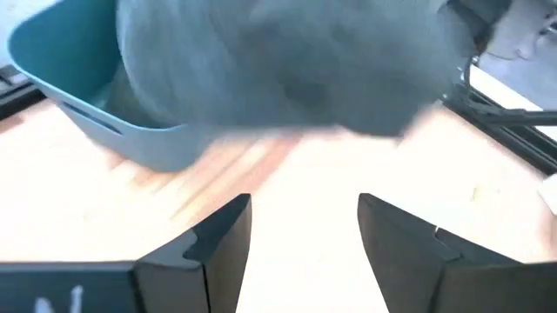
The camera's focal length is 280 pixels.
Operator: Depth to the point at (275, 217), please.
Robot: approx. 13.5 inches
Operator: Depth to the teal bin at (130, 130), please.
Robot: approx. 9.5 inches
Operator: Depth to the point at (502, 256), please.
Robot: approx. 2.4 inches
